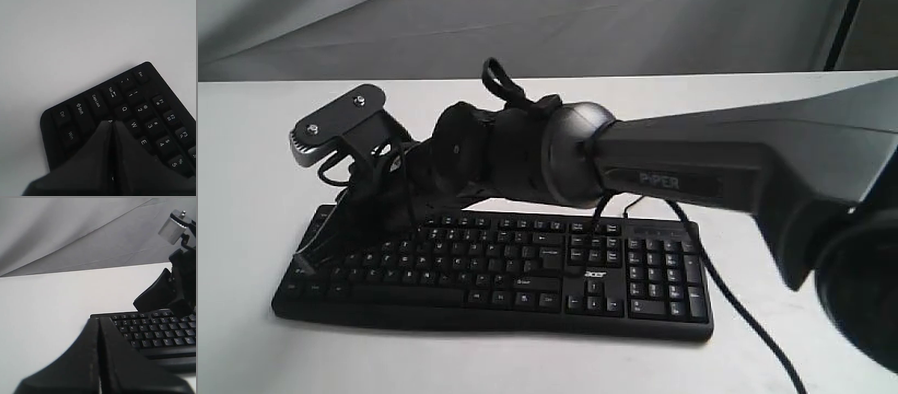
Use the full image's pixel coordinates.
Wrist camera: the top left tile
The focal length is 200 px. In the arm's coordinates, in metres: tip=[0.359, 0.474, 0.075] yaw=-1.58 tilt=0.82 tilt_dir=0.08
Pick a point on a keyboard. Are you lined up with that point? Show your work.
Keyboard: pixel (162, 123)
Where the gripper would land if it went straight down: (117, 163)
Error right in the picture ≈ 0.046 m
Error up in the picture ≈ 0.035 m
Picture right, in the arm's axes = (cos(yaw), sin(yaw)) = (cos(-1.58), sin(-1.58)) = (-0.009, -1.000)
Picture up, in the arm's axes = (-sin(yaw), cos(yaw)) = (1.000, -0.009)
Move = error right × picture right + error up × picture up = 0.046 × (-0.009, -1.000) + 0.035 × (1.000, -0.009) = (0.035, -0.046) m
Goal = tip + move = (0.359, 0.474) + (0.035, -0.046) = (0.394, 0.428) m
Length of the move = √(0.035² + (-0.046)²) = 0.058 m
Lined up (within 0.02 m)? 0.058 ≥ 0.02, so no
